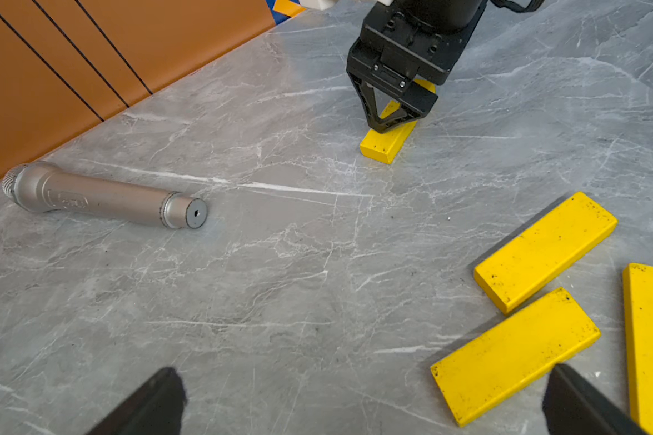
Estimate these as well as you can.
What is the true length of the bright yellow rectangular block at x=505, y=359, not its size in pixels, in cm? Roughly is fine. ~9 cm
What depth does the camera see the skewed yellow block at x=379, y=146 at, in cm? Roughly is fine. ~32 cm
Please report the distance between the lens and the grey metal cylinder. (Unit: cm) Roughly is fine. ~36 cm
